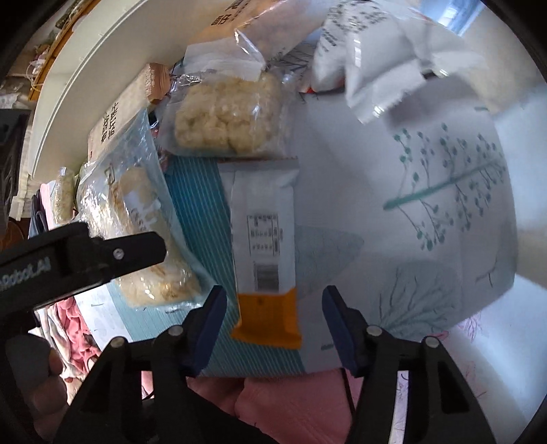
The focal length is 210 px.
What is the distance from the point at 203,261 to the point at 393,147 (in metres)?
0.159

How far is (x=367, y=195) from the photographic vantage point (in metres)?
0.121

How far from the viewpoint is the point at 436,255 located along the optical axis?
0.377 feet

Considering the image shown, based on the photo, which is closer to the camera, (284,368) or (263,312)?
(263,312)

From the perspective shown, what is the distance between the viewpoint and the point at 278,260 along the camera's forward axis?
12.9 centimetres

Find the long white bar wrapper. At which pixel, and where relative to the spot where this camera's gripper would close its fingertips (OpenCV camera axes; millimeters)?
[263, 246], offset (-7, -30, 0)

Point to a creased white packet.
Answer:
[376, 61]

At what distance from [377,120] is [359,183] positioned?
0.046 metres

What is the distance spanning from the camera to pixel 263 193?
12.8 cm

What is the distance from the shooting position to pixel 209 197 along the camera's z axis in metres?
0.146

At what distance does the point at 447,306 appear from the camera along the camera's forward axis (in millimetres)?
117

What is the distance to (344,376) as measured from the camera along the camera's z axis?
148 millimetres

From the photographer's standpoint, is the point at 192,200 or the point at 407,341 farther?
the point at 192,200

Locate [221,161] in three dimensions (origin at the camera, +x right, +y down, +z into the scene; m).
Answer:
(-0.037, -0.053, 0.139)

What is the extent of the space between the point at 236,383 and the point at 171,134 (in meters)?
0.237

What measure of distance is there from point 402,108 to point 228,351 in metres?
0.243

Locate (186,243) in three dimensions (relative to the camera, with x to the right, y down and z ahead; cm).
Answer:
(-7.0, 0.6, 15.8)

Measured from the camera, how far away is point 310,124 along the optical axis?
0.121 m

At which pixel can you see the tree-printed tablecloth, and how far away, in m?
(444, 191), 0.106 m

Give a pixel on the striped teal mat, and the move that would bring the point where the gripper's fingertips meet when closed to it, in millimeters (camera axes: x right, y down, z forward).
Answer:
[202,205], offset (-54, -59, 19)

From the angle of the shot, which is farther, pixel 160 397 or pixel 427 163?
pixel 427 163
